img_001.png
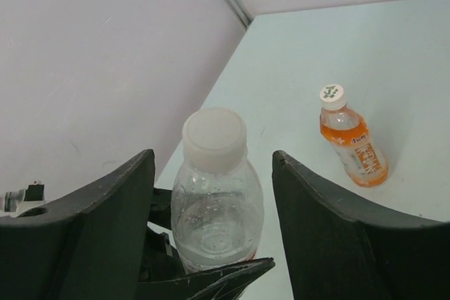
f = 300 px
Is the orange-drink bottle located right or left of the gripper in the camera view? Right.
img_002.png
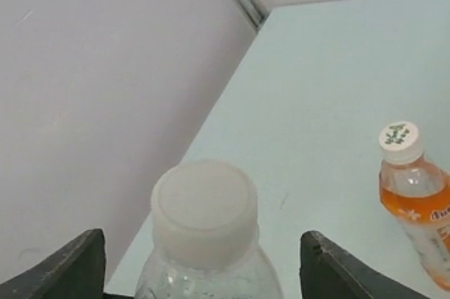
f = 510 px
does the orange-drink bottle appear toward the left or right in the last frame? Right.
